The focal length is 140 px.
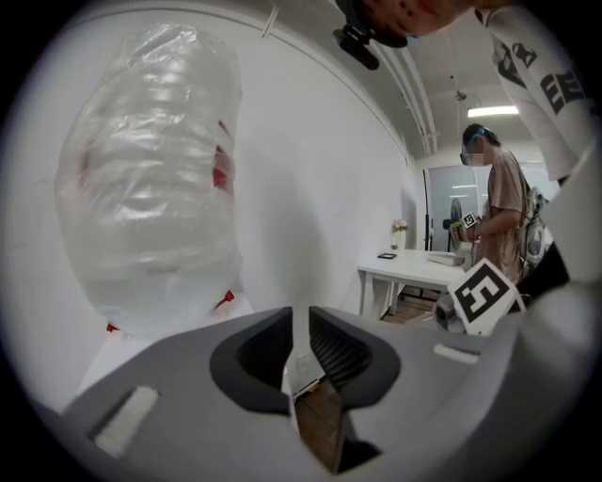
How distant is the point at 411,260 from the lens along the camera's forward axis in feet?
2.688

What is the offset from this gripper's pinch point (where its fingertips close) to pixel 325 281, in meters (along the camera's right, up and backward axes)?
(0.103, -0.138, -0.505)

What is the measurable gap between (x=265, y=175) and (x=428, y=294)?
2338 mm

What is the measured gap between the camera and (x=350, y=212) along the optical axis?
0.714 m

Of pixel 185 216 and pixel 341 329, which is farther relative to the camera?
pixel 185 216

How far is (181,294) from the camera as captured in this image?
0.115m

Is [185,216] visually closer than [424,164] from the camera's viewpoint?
Yes

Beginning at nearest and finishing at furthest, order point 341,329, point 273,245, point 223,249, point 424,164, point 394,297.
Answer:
point 341,329 < point 223,249 < point 273,245 < point 394,297 < point 424,164

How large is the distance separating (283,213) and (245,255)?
183 millimetres

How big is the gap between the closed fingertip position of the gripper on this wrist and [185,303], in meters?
0.136

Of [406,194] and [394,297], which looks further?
[406,194]

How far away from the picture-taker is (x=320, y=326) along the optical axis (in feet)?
0.282

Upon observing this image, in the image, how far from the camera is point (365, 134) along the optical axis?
849mm

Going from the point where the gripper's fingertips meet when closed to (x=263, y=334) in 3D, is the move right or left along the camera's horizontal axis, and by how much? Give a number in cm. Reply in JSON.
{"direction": "left", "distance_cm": 3.0}

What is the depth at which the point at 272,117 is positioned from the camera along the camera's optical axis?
406 mm

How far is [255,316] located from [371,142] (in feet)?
4.231

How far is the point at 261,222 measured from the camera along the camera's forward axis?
1.366ft

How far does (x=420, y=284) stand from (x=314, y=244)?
56.4 centimetres

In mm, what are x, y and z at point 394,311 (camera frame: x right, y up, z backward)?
(1007, -774, -1263)

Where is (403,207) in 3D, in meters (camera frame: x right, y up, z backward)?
(1.289, 0.401, -1.521)

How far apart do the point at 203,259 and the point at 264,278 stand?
31.3 centimetres

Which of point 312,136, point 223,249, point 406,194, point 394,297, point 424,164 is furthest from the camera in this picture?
point 424,164

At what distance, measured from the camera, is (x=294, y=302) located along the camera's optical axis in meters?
0.508

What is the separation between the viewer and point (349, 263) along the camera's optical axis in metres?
0.730

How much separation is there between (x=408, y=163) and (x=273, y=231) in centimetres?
274.7

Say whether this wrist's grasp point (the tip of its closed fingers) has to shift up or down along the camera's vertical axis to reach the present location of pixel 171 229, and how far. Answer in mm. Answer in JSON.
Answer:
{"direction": "up", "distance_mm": 63}

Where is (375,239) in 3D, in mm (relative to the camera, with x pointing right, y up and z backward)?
(533, -1, -940)
